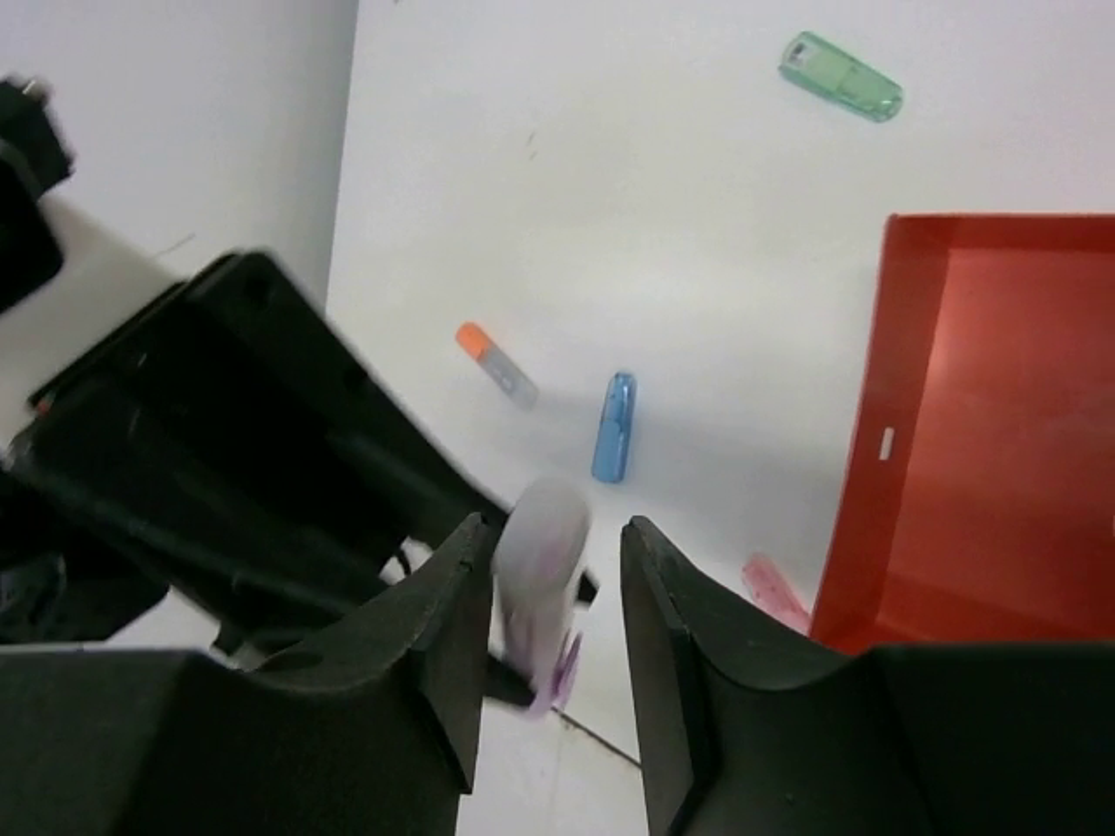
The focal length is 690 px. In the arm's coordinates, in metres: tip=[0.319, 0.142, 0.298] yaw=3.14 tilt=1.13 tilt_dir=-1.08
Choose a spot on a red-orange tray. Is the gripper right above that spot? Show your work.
Red-orange tray: pixel (973, 535)
Spot straight below the gripper: (915, 495)
Error right in the picture ~ 0.024 m
Error up in the picture ~ -0.017 m
Picture right, in the arm's axes = (cos(yaw), sin(yaw)) = (cos(3.14), sin(3.14)) = (-1.000, 0.002)
Picture up, in the arm's axes = (-sin(yaw), cos(yaw)) = (-0.002, -1.000)
Move = error right * picture right + error up * picture up = 0.024 * (-1.000, 0.002) + (-0.017) * (-0.002, -1.000) = (-0.024, 0.017) m
Target = tip + move = (0.319, 0.142) + (-0.024, 0.017) = (0.295, 0.159) m
Length of the move = sqrt((-0.024)**2 + 0.017**2) = 0.029 m
Lined up (within 0.02 m)? 0.029 >= 0.02, so no
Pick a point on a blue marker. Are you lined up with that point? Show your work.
Blue marker: pixel (614, 439)
Spot straight below the gripper: (915, 495)
Error right in the picture ~ -0.235 m
Error up in the picture ~ 0.037 m
Picture right, in the arm's axes = (cos(yaw), sin(yaw)) = (cos(3.14), sin(3.14)) = (-1.000, 0.002)
Picture up, in the arm's axes = (-sin(yaw), cos(yaw)) = (-0.002, -1.000)
Move = error right * picture right + error up * picture up = -0.235 * (-1.000, 0.002) + 0.037 * (-0.002, -1.000) = (0.235, -0.037) m
Target = tip + move = (0.319, 0.142) + (0.235, -0.037) = (0.554, 0.105) m
Length of the move = sqrt(0.235**2 + (-0.037)**2) = 0.238 m
Lined up (within 0.02 m)? 0.238 >= 0.02, so no
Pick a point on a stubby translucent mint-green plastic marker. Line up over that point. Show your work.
Stubby translucent mint-green plastic marker: pixel (814, 65)
Spot straight below the gripper: (915, 495)
Error right in the picture ~ -0.065 m
Error up in the picture ~ 0.262 m
Picture right, in the arm's axes = (cos(yaw), sin(yaw)) = (cos(3.14), sin(3.14)) = (-1.000, 0.002)
Picture up, in the arm's axes = (-sin(yaw), cos(yaw)) = (-0.002, -1.000)
Move = error right * picture right + error up * picture up = -0.065 * (-1.000, 0.002) + 0.262 * (-0.002, -1.000) = (0.064, -0.262) m
Target = tip + move = (0.319, 0.142) + (0.064, -0.262) = (0.383, -0.120) m
Length of the move = sqrt(0.064**2 + (-0.262)**2) = 0.270 m
Lined up before the move (within 0.02 m)? 0.270 >= 0.02, so no
